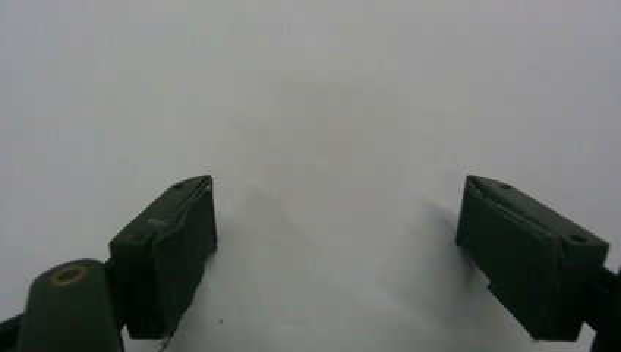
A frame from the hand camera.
[request] Judging from the image, how far is the point at x=79, y=52 from the point at x=312, y=169 (metres)?
[reply] 0.124
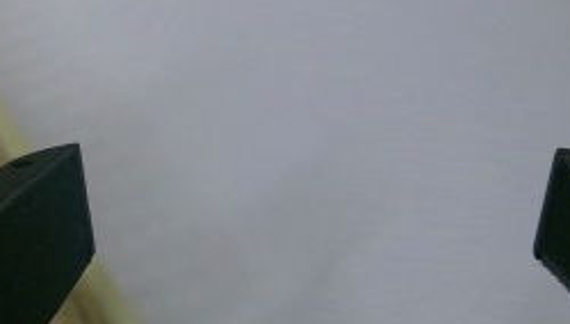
[request] Judging from the image, how far is the point at x=534, y=286 from the point at x=133, y=215 (metres)?
[reply] 0.170
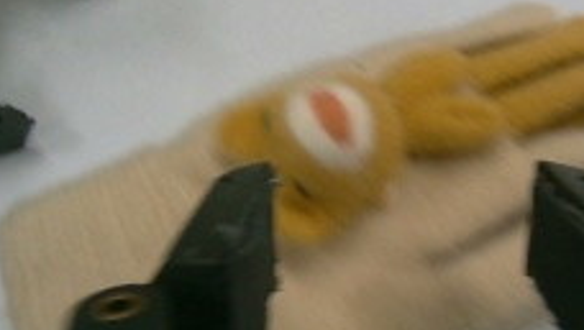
[request] Judging from the image, how far is the point at x=436, y=157 from the point at x=313, y=159 (metres)?
[reply] 0.045
